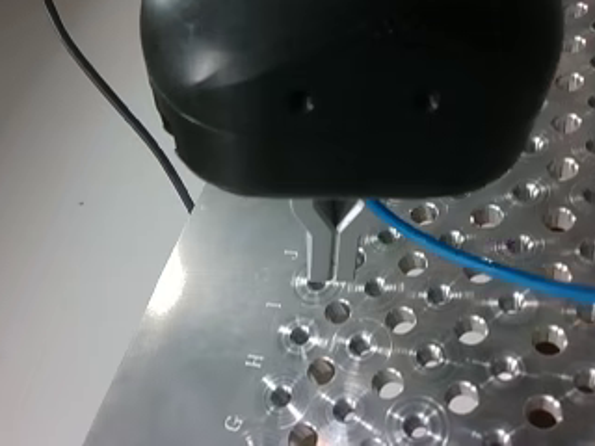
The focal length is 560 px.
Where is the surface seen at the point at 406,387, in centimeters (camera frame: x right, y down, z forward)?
(3.1, 4.7, 15.9)

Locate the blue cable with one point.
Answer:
(532,279)

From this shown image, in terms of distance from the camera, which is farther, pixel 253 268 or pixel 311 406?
pixel 253 268

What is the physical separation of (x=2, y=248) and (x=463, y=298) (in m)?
1.179

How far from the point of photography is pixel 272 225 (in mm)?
209

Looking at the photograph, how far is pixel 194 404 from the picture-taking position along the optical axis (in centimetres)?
17.6

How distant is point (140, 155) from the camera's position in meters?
1.211

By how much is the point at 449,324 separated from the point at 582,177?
0.065 meters

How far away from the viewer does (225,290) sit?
19.9 centimetres

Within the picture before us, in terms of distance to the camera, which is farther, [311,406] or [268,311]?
[268,311]

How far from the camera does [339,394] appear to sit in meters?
0.163

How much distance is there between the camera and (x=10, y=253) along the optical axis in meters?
1.134

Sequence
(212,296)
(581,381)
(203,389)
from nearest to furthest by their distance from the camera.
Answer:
1. (581,381)
2. (203,389)
3. (212,296)

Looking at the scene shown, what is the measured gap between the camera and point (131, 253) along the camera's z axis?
105.1cm

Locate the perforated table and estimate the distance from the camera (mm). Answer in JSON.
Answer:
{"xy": [188, 316], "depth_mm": 197}

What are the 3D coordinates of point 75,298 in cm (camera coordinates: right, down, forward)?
(-40.4, 13.7, 102.3)

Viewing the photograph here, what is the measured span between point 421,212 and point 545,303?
0.050 metres

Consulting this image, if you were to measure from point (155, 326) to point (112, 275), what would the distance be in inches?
34.74

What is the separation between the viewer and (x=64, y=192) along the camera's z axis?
1198mm
